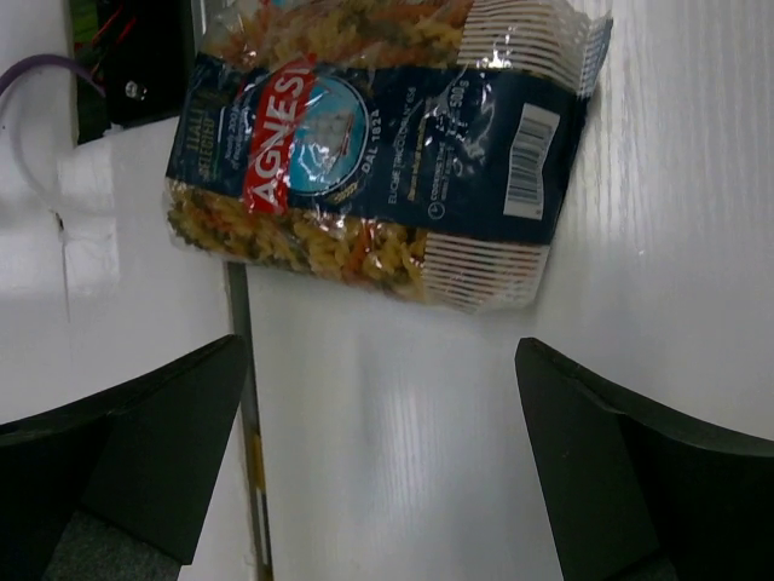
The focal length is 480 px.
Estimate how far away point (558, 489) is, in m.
0.11
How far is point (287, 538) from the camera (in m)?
0.29
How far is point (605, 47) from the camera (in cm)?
18.8
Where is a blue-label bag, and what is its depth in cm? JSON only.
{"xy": [382, 145], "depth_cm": 18.6}
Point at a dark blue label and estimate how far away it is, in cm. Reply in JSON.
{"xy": [463, 151], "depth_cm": 17.7}
